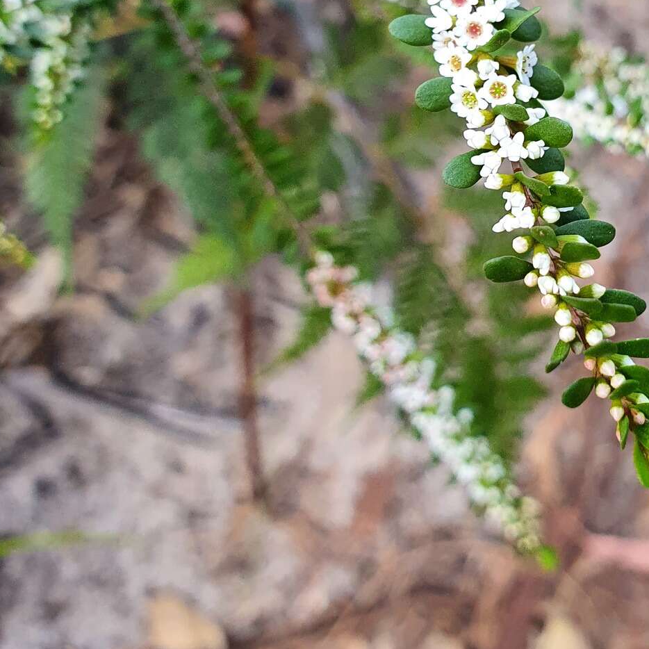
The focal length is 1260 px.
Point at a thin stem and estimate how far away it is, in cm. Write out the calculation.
Position in the image: (249, 388)
Edges: (244, 283), (258, 502)
Apparent size = √((258 − 244)² + (502 − 283)²) = 219 px
Physical size ≈ 6.4 cm
Depth = focal length × physical size ÷ apparent size = 1260 × 6.4 ÷ 219 = 36.8 cm
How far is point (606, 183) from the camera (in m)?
0.434
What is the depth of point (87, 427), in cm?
37.8
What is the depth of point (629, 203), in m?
0.434
